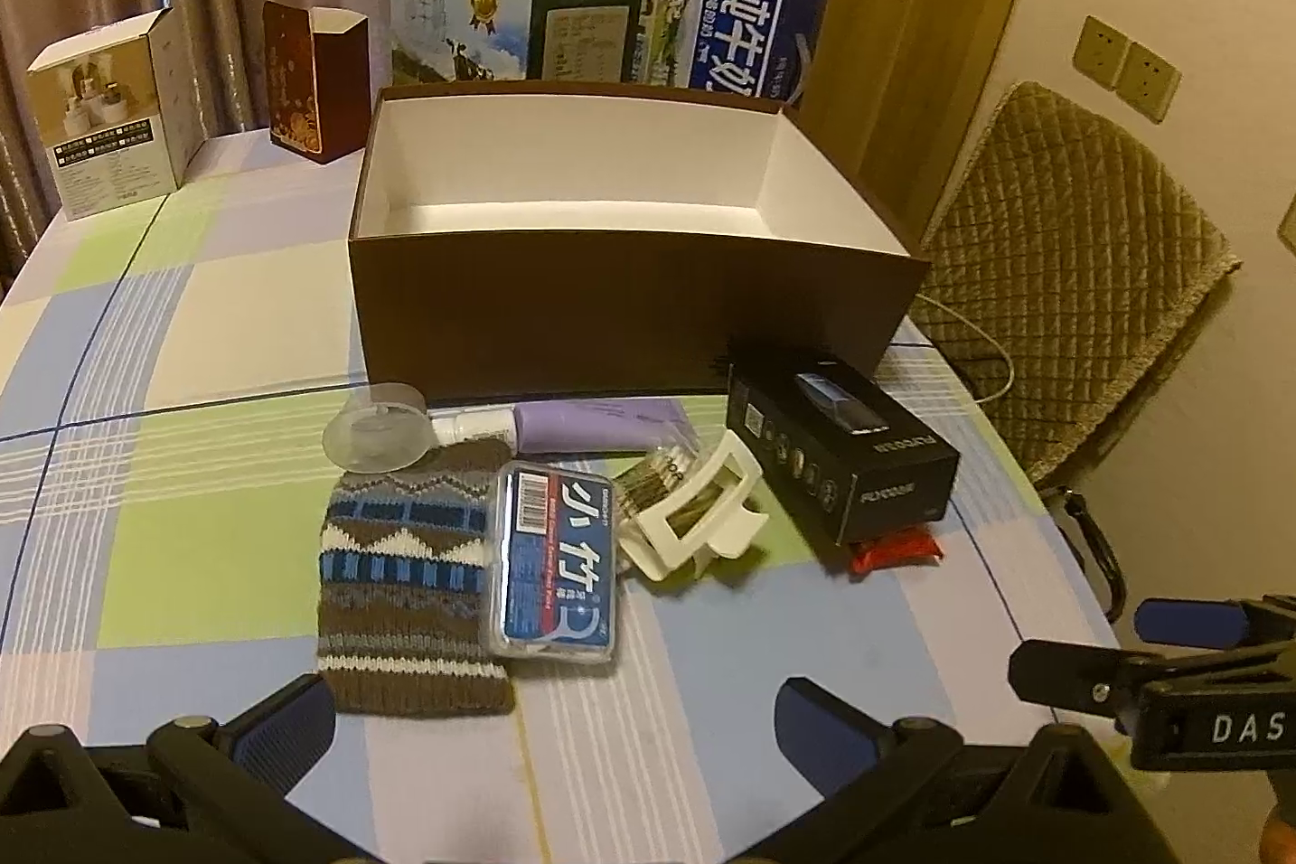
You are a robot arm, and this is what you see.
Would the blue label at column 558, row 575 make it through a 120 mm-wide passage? Yes.
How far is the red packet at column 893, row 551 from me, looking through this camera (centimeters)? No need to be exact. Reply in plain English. The red packet at column 893, row 551 is at a depth of 34 cm.
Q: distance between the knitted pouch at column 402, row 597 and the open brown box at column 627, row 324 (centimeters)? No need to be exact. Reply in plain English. The distance of the knitted pouch at column 402, row 597 from the open brown box at column 627, row 324 is about 20 cm.
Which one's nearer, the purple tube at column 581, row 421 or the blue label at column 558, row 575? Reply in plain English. In the comparison between the purple tube at column 581, row 421 and the blue label at column 558, row 575, the closer to the camera is the blue label.
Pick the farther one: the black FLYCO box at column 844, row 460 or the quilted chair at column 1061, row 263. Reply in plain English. When the black FLYCO box at column 844, row 460 and the quilted chair at column 1061, row 263 are compared by camera distance, the farther is the quilted chair.
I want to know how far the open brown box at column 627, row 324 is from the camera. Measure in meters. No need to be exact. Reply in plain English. The open brown box at column 627, row 324 lies at roughly 0.37 m from the camera.
